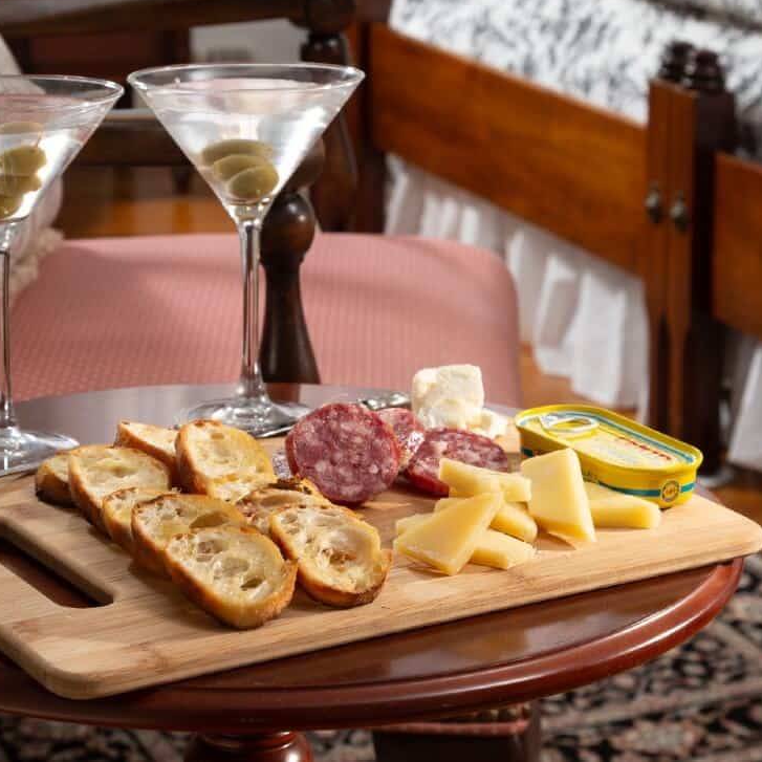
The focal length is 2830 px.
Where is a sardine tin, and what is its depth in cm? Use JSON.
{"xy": [614, 451], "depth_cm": 133.8}
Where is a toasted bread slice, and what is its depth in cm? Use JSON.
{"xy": [231, 573], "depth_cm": 117.0}
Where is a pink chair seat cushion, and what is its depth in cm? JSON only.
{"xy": [53, 355], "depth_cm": 174.6}
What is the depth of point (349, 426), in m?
1.32
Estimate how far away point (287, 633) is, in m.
1.15
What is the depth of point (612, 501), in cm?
127.2
